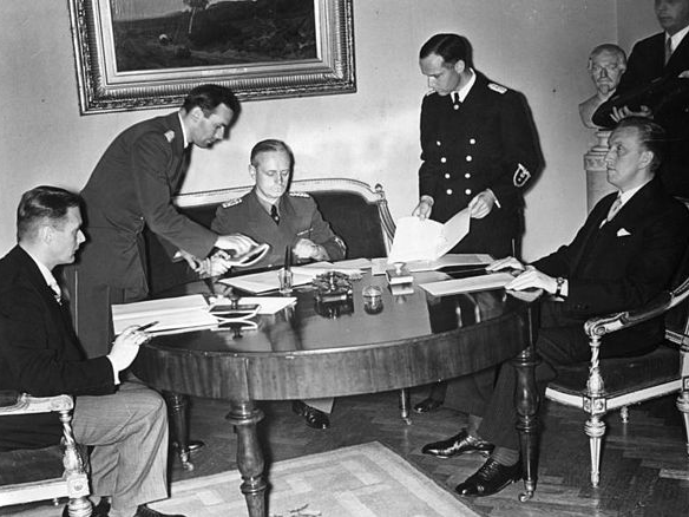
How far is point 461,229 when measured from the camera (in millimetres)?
4135

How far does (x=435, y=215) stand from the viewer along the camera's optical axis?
5061 mm

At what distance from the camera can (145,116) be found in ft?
17.2

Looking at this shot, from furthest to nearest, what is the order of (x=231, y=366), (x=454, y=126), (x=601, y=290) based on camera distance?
1. (x=454, y=126)
2. (x=601, y=290)
3. (x=231, y=366)

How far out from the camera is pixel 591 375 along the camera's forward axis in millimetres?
3771

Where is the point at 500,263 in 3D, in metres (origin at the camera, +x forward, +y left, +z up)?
(3.89, -0.69, -0.02)

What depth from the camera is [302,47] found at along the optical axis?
5477 millimetres

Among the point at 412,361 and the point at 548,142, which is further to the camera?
the point at 548,142

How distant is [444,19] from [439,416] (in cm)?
261

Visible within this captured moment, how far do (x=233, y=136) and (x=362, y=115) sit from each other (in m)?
0.86

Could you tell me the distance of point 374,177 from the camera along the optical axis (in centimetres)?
583

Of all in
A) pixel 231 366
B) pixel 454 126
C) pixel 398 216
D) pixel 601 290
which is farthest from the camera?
pixel 398 216

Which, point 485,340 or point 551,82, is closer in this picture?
point 485,340

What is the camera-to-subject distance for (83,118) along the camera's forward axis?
5106 millimetres

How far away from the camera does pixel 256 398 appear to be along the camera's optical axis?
289 cm

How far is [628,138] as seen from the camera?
4.00 m

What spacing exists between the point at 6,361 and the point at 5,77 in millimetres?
2415

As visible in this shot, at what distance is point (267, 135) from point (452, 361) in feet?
9.50

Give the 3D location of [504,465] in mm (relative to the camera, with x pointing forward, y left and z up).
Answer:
(3850, -697, -902)

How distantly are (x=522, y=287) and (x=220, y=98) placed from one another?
1.70m

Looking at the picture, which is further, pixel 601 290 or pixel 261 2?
pixel 261 2

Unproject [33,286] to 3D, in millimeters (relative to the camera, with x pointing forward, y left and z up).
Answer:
(3140, 1103, -98)

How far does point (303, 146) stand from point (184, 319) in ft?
8.33
